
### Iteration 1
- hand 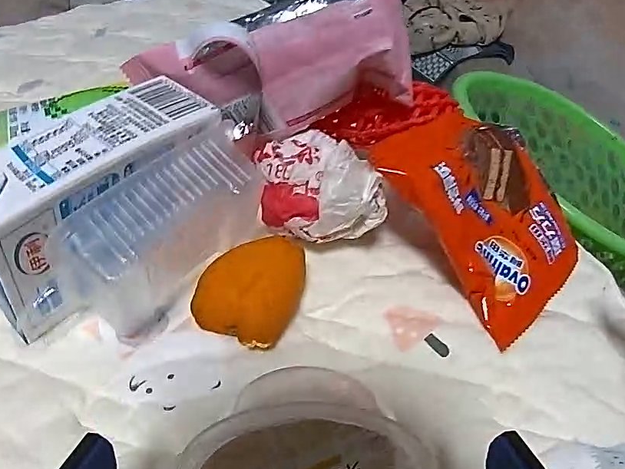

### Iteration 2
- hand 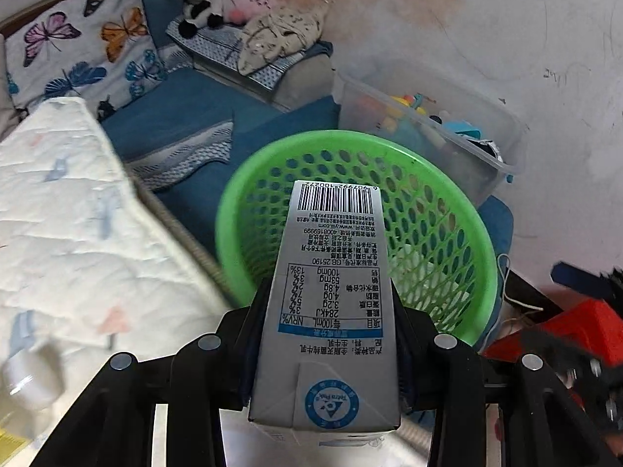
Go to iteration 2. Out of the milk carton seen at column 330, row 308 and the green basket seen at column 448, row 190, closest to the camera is the milk carton.
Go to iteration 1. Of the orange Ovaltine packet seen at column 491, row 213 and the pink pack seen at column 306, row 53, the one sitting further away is the orange Ovaltine packet.
